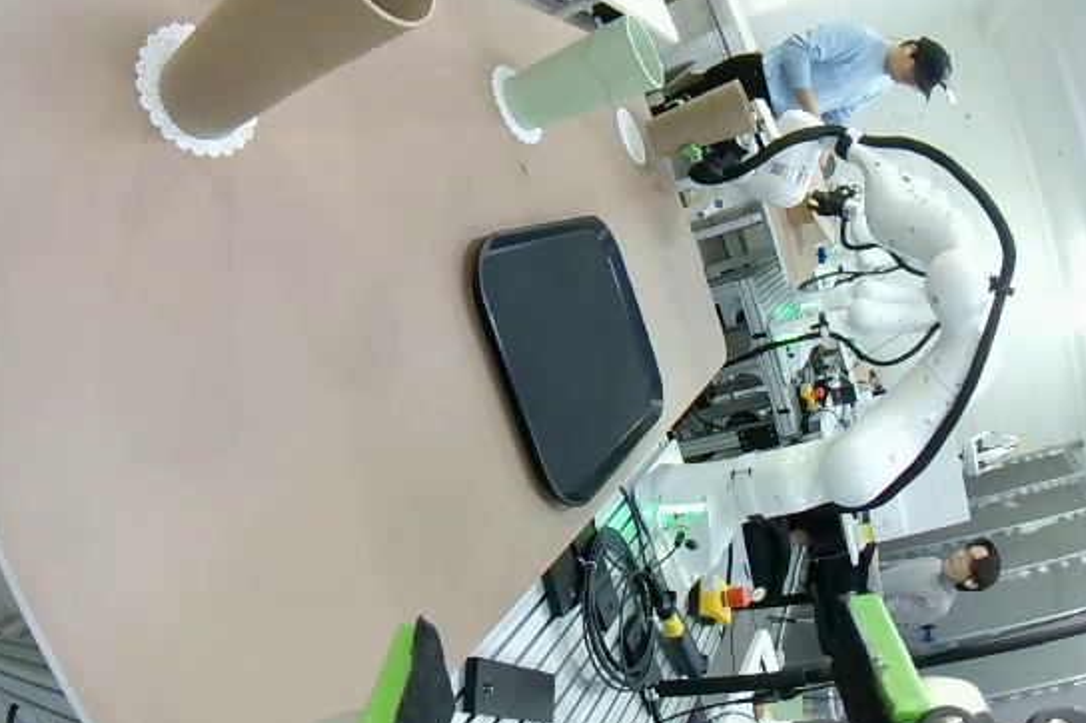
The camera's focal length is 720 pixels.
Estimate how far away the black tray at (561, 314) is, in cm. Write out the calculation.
Real size ~ 26.5 cm
Edges: (532, 228), (613, 470)
Apparent size = sqrt((613 - 532)**2 + (470 - 228)**2) = 255 px
Distance from the camera = focal length * real size / apparent size = 720 * 26.5 / 255 = 74.8 cm
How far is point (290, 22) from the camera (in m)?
0.29
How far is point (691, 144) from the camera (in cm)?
109.2
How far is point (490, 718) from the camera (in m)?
0.71
